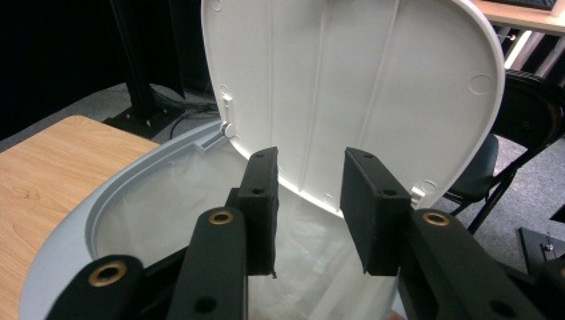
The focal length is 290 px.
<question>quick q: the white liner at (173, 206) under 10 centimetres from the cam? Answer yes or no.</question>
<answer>no</answer>
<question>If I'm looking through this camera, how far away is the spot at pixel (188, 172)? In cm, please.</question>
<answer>About 23.4 centimetres.</answer>
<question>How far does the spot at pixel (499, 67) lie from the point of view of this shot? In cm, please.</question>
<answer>Somewhere near 10.4 centimetres.</answer>
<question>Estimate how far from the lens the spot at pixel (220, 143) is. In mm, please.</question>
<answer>It's about 230 millimetres away.</answer>
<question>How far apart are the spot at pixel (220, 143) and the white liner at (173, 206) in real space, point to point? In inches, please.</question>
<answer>I get 2.6 inches.</answer>
